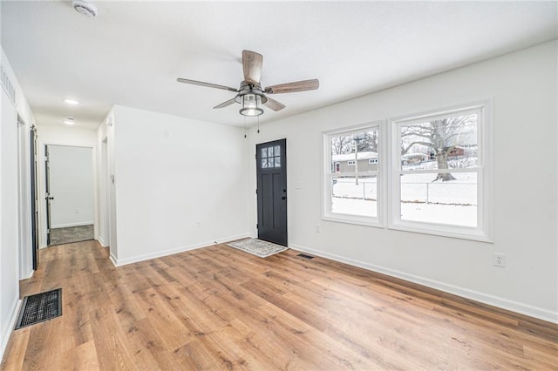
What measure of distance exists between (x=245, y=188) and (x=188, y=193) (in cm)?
133

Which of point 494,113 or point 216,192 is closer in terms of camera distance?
point 494,113

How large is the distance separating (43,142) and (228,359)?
5.71 metres

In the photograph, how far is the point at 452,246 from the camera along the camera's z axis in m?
2.67

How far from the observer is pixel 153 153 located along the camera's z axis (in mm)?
4035

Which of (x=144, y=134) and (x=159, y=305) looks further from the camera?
(x=144, y=134)

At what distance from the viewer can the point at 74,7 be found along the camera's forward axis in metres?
1.58

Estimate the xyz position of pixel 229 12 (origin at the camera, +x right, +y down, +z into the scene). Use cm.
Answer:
(-35, -124, 169)

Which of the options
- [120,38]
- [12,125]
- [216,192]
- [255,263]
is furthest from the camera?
[216,192]

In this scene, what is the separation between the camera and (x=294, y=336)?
1968mm

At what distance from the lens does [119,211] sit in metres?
3.70

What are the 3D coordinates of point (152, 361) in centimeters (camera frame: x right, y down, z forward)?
(-91, 127, 171)

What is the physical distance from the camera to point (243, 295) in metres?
2.68

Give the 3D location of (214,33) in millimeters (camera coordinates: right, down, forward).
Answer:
(-521, -1236, 1927)

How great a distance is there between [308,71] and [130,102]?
2.70 meters

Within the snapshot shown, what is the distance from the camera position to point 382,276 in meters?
3.15

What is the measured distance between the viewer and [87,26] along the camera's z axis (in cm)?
182

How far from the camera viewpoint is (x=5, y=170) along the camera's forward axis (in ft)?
6.69

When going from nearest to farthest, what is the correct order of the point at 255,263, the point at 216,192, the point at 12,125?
the point at 12,125
the point at 255,263
the point at 216,192

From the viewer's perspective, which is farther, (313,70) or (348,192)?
(348,192)

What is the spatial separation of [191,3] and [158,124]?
113 inches

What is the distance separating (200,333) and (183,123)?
3573mm

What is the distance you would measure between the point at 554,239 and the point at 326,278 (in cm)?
223
